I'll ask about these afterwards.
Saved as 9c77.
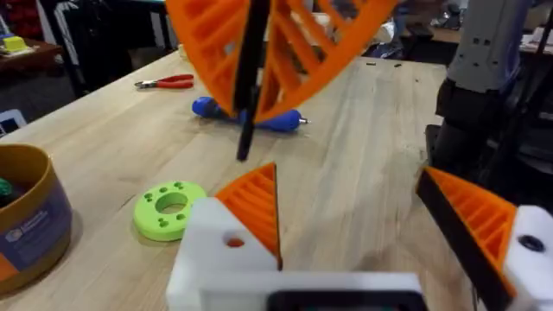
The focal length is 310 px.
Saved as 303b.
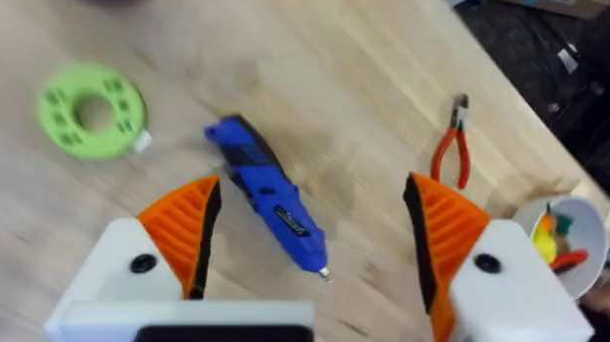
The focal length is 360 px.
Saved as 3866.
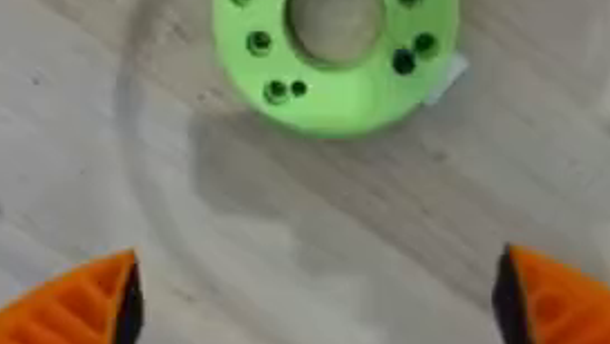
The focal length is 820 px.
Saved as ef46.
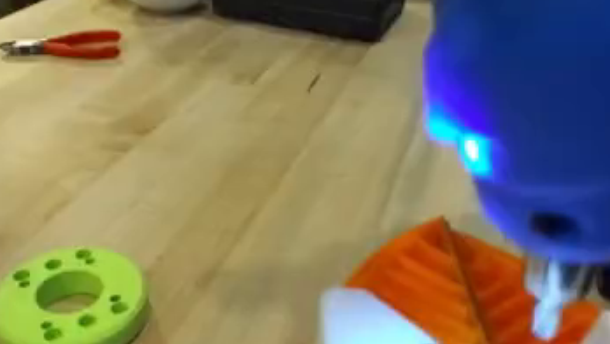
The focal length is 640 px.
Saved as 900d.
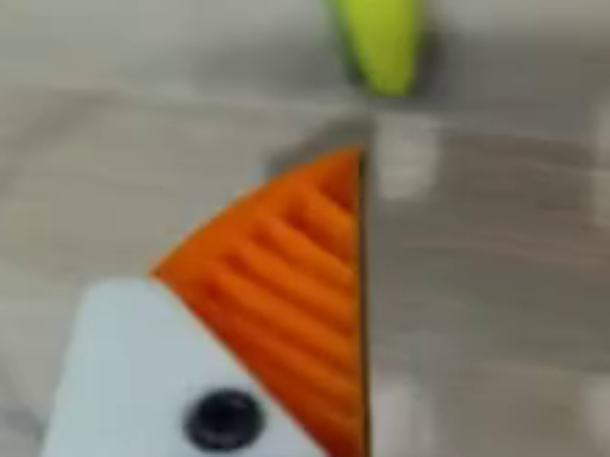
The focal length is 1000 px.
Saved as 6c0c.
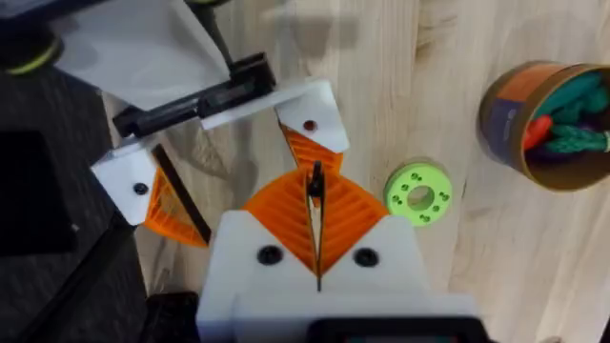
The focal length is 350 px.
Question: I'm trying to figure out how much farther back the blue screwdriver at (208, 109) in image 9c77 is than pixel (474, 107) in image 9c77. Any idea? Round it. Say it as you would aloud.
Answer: nineteen centimetres

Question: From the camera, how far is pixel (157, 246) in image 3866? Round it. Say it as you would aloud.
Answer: thirty-five centimetres

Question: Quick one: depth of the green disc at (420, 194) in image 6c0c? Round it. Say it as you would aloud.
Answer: forty-eight centimetres

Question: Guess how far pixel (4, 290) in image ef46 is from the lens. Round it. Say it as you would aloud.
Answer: thirty-seven centimetres

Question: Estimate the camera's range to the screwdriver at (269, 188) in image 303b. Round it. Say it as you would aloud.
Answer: thirty-nine centimetres

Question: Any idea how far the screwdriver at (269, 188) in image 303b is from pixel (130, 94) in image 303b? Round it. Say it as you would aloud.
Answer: seventeen centimetres

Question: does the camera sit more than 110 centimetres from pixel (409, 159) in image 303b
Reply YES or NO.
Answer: NO

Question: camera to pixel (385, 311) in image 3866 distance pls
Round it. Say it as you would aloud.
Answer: thirty-six centimetres

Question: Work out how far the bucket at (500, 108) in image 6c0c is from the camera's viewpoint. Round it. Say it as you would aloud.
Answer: forty centimetres

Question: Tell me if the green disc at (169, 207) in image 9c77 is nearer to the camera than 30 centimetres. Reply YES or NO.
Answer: NO

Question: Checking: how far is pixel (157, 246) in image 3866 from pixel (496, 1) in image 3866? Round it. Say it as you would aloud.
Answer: seventeen centimetres

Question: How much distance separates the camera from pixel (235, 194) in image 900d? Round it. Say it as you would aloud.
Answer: forty-two centimetres

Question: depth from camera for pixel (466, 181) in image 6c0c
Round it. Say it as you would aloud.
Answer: forty-eight centimetres

